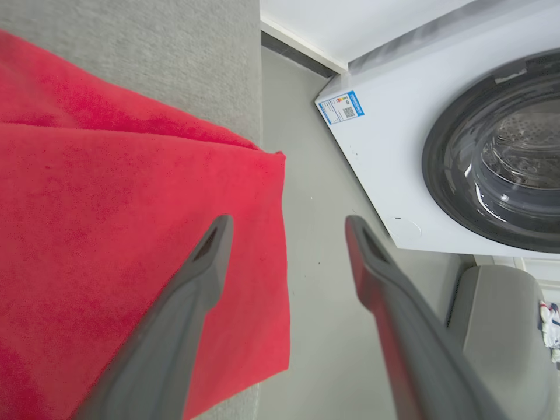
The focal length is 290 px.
> How far away does pixel (388,284) sit from the point where this was shot? Use centimetres.
7.5 centimetres
> how far away is pixel (416,338) from the camera in this shot
Use centimetres.
6.2 centimetres
> Range to pixel (371,247)? Use centimetres.
8.8 centimetres
> Where along the depth axis is pixel (459,387), counting from the camera? Use centimetres.
5.3 centimetres
> Check whether the distance from the camera to pixel (430,357) exceeds 2 centimetres.
yes
